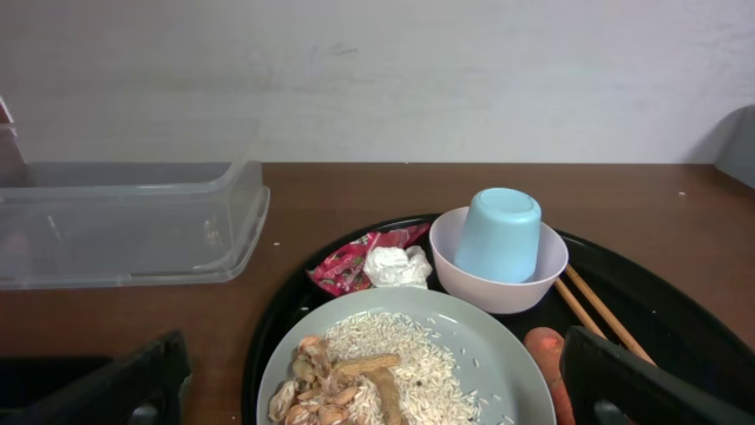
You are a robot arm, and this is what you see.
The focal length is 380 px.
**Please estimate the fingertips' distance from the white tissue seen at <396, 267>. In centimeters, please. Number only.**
25.3

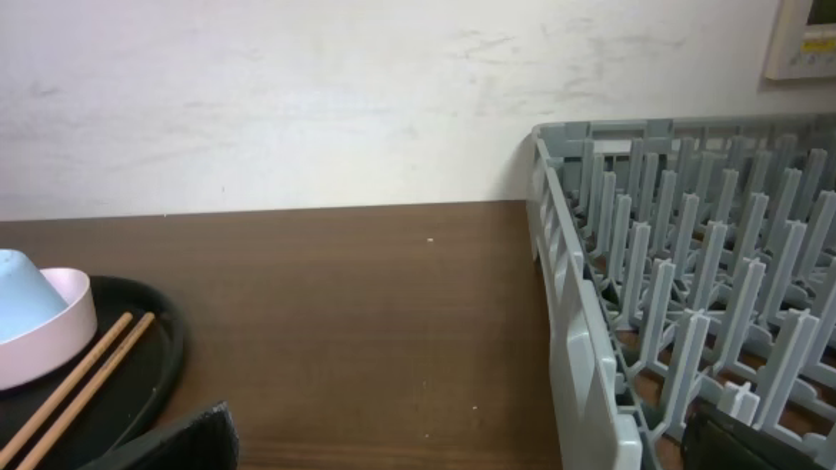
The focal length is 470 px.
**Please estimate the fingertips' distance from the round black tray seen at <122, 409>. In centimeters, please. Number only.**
34.1

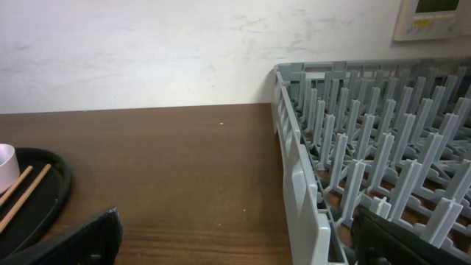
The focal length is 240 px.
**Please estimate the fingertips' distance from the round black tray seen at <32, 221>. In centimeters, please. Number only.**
35.2

